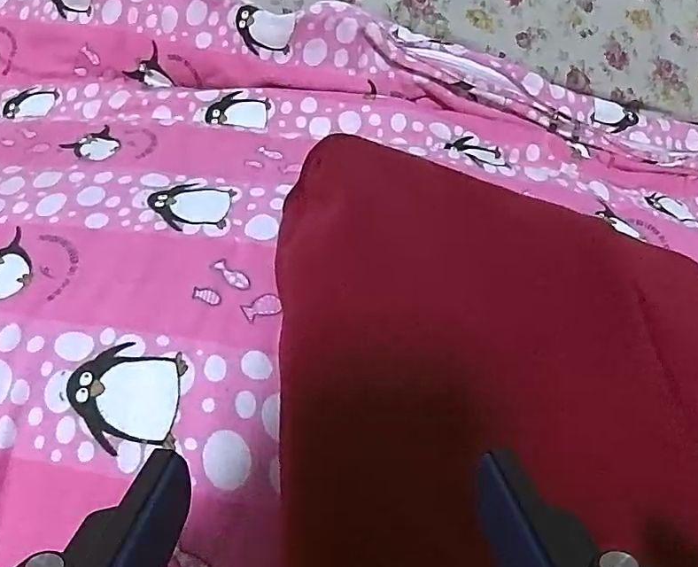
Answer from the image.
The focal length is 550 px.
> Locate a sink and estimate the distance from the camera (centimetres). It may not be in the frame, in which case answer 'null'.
null
> How far is the dark red garment seen at <511, 394> to the spot at <407, 480> (centimetres)? Use a full sentence. It may not be in the frame, in which case answer 'null'.
A string stretched from the dark red garment seen at <511, 394> to the spot at <407, 480> would measure 4.5 cm.
